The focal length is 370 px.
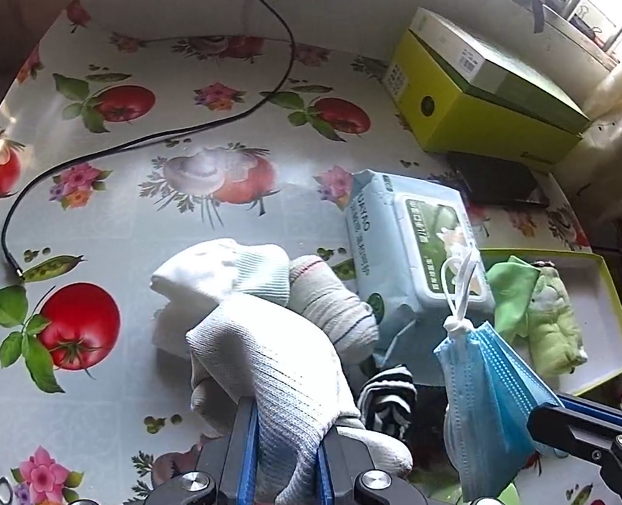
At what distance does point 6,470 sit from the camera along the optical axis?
15.8cm

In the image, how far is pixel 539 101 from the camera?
367 mm

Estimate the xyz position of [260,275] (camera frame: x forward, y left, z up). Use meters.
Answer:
(0.232, 0.032, -0.014)

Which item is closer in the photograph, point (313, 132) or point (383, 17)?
point (313, 132)

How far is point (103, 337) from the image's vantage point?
22.9 centimetres

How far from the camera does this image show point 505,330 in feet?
0.95

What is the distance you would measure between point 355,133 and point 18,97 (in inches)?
14.35

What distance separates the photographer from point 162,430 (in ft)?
0.68

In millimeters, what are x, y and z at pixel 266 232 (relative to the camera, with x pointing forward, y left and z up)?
(306, 36, 17)

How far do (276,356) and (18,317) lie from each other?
0.774 ft

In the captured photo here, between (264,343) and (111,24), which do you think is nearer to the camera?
(264,343)

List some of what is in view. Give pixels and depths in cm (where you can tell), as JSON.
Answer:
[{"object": "folded white sock", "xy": [222, 266], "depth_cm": 21.9}, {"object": "bench", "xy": [137, 109], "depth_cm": 34.9}, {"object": "black cable", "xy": [161, 135]}, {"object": "blue face mask", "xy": [488, 399], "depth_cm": 13.7}]

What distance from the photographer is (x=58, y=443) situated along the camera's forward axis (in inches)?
7.15

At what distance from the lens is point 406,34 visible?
0.42 meters

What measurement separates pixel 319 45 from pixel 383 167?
23.8 cm

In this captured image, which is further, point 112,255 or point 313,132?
point 313,132

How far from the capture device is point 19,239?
9.56 inches

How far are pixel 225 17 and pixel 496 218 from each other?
0.42m
